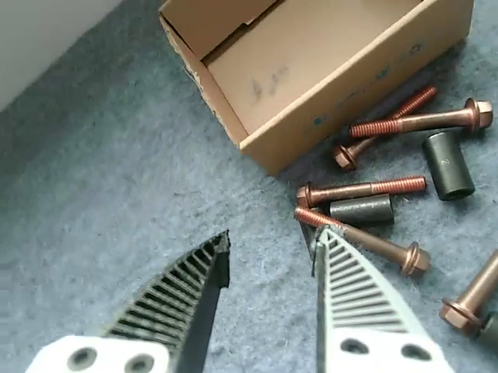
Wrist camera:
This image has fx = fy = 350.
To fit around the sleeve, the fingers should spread 1.5 cm.
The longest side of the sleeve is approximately 3.4 cm.
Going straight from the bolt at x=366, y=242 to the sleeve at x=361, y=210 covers 1.8 cm.
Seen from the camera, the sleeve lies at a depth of 20.1 cm.
